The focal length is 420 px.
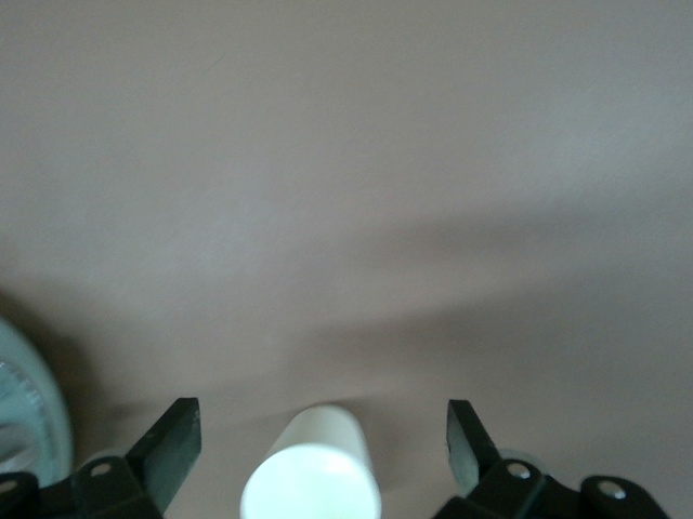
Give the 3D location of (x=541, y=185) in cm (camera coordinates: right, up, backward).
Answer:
(13.8, 5.7, -30.1)

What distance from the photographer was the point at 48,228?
313 mm

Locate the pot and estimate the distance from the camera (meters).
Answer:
[27,401], 0.266 meters

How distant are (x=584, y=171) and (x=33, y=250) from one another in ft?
1.353

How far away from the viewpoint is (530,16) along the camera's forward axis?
0.293 m

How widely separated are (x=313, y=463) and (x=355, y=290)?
0.123 meters

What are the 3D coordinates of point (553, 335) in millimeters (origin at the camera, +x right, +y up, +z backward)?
(150, -53, -308)

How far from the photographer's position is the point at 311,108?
30.2 centimetres

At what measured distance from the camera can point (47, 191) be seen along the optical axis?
12.25 inches

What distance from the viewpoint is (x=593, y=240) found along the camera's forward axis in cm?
30.3

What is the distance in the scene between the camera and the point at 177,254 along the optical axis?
0.312 metres

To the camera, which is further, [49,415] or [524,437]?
[524,437]

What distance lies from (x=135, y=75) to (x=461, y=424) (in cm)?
31.9

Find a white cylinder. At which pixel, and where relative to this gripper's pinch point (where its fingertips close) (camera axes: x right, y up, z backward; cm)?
(311, 470), offset (-1.1, -5.3, -6.8)

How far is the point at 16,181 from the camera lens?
31.1cm

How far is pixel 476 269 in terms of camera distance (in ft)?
1.005

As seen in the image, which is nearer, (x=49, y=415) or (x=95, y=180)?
(x=49, y=415)

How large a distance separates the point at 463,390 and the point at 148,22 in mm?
355
